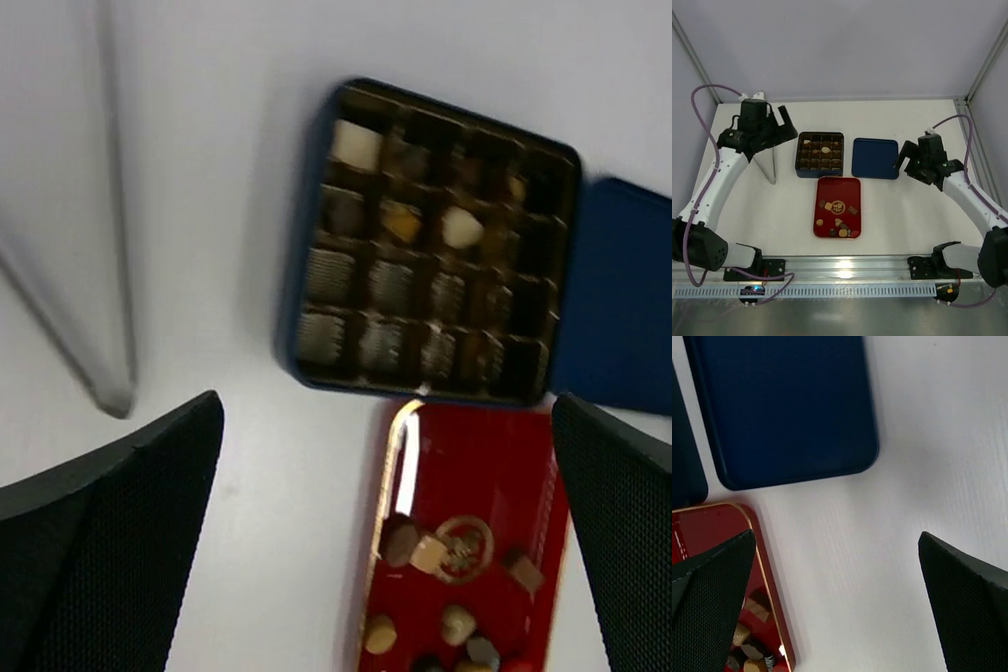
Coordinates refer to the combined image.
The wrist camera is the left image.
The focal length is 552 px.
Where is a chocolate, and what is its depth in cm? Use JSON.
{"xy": [457, 620], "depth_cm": 41.6}
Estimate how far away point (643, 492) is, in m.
0.10
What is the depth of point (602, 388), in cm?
46.4
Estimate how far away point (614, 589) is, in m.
0.11
